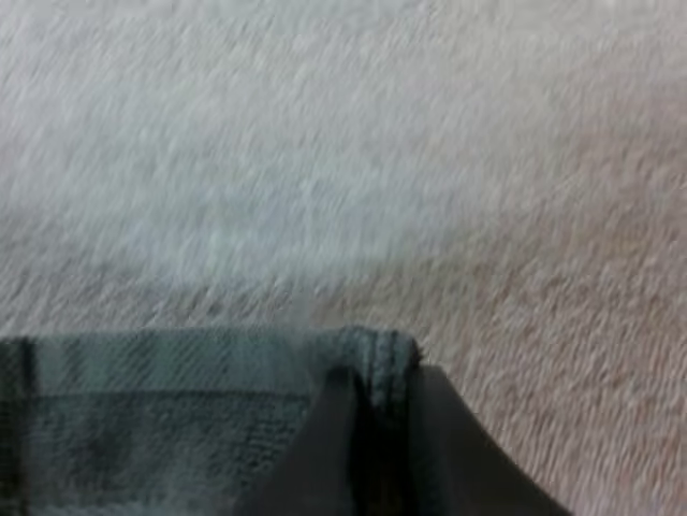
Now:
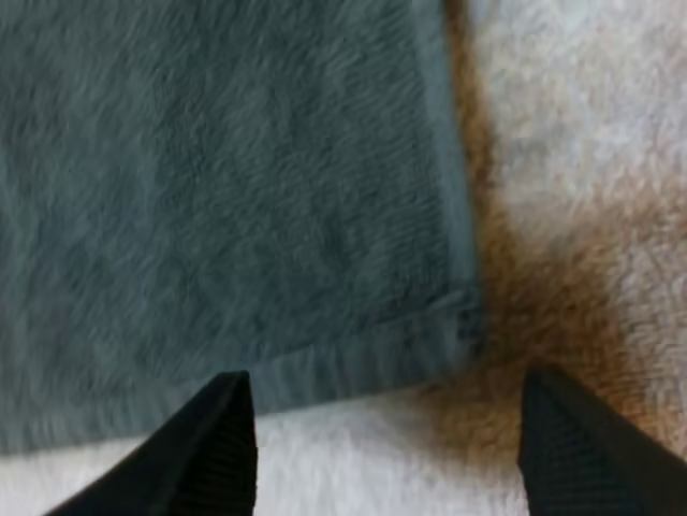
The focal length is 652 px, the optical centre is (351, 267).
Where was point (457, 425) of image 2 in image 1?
out of view
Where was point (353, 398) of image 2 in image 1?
out of view
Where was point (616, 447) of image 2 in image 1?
on the gripper
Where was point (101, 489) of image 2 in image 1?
on the gripper
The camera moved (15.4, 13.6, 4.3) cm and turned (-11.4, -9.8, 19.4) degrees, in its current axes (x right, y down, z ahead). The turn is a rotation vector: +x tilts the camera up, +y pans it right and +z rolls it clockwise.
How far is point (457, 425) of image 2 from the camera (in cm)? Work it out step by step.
In image 1: out of view, so can't triangulate
Depth ≈ 16.1 cm
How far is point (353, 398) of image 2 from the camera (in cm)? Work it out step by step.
In image 1: out of view, so can't triangulate
Depth ≈ 17.3 cm
